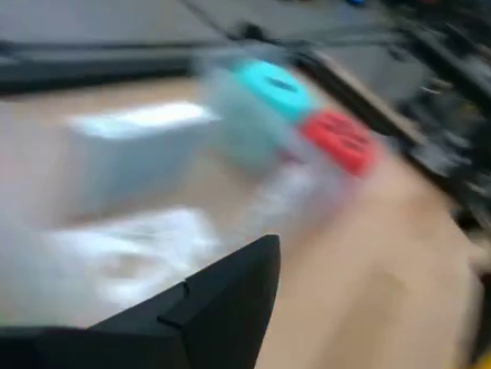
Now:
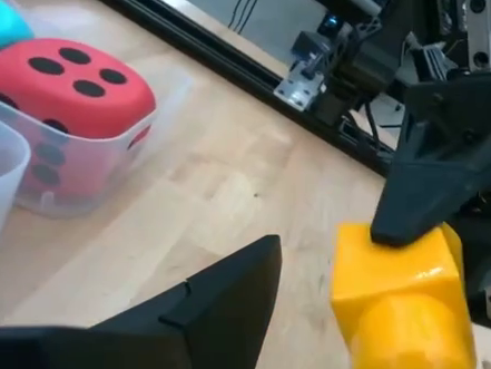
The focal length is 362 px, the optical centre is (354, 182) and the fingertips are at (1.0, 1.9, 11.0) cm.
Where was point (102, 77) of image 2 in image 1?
[354, 139]
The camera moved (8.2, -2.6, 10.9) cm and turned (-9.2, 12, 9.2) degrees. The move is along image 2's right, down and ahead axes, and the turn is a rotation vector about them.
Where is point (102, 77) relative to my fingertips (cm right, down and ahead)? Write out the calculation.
Same point in image 1: (354, 139)
Lens distortion: small
Without the rotation = (354, 139) rotated by (9.2, -12, -9.2) degrees = (264, 83)
Shift in x = 264 - 102 = 162 px
Pixels from centre = 264 - 354 = -90 px
Depth = (focal length * move right - pixels from centre * move ahead) / shift = (362 * 8.2 - (-90) * 10.9) / 162 = (2968.4 - (-981)) / 162 = 3949.4 / 162 = 24.4 cm
Right of the camera ≈ -17.2 cm
Down from the camera ≈ -7.2 cm
From the fingertips = (right, down, depth) - fingertips = (-17.2, -7.2, 24.4) - (1.0, 1.9, 11.0) = (-18.2, -9.1, 13.4) cm
If I closed now, would that point be between the fingertips? no
